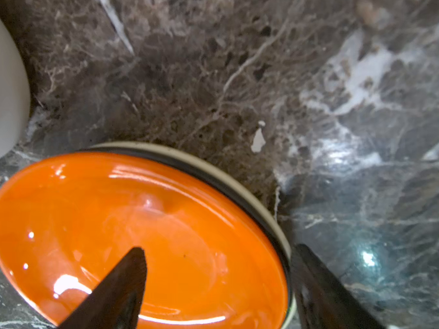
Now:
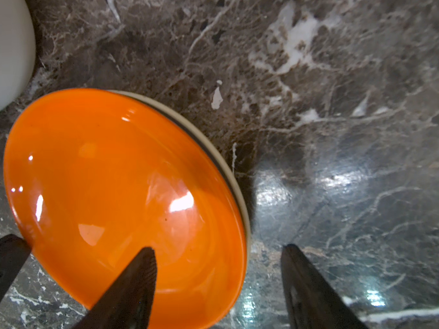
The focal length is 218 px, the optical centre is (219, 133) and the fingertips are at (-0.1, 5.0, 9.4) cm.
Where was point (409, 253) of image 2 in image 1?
out of view
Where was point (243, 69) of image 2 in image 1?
[293, 109]
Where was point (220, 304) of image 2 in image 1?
out of view
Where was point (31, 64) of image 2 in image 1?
[26, 105]
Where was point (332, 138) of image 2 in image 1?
[395, 183]
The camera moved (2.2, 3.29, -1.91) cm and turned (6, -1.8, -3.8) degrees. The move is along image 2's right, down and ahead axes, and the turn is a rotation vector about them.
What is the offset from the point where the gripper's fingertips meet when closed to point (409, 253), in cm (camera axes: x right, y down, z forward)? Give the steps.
In image 1: out of view, so can't triangulate
Depth ≈ 11.6 cm
Right of the camera ≈ 10.2 cm
Down from the camera ≈ 6.0 cm
Offset = (right, down, depth) − fingertips = (10.2, 6.0, 11.6) − (-0.1, 5.0, 9.4) = (10.3, 1.0, 2.2) cm
Between the fingers? no
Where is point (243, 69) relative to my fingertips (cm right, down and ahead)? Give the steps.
In image 1: (293, 109)
Lens distortion: small
Corrected for the turn = (293, 109) rotated by (-6, 1.8, 3.8) degrees = (301, 137)
Disparity in y = 137 − 69 = 68 px
Pixels from centre = 137 − 133 = 4 px
Depth = (focal length × move down − pixels from centre × move ahead) / disparity = (218 × 3.29 − 4 × (-1.91)) / 68 = (717.22 − (-7.64)) / 68 = 724.86 / 68 = 10.7 cm
Right of the camera = (x − centre x) × depth / focal length = (243 − 219) × 10.7 / 218 = 1.2 cm
Down from the camera = (y − centre y) × depth / focal length = (69 − 133) × 10.7 / 218 = -3.1 cm
Offset = (right, down, depth) − fingertips = (1.2, -3.1, 10.7) − (-0.1, 5.0, 9.4) = (1.3, -8.1, 1.3) cm
Between the fingers? no
